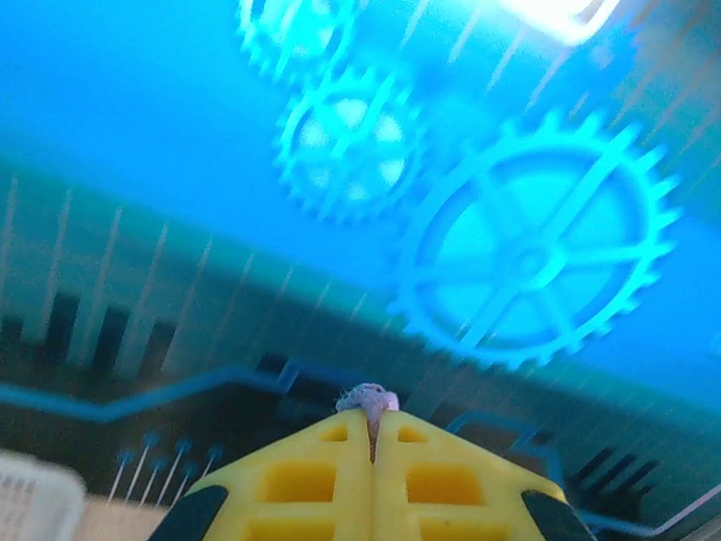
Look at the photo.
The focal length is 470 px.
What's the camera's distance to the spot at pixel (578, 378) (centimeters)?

54.2

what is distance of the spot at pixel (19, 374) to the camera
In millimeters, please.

458

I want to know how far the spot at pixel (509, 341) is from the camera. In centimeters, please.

50.0

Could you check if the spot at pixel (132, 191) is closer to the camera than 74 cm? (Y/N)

Y

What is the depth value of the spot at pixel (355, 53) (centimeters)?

33.2

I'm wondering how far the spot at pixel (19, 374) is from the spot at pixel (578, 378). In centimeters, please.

59.5

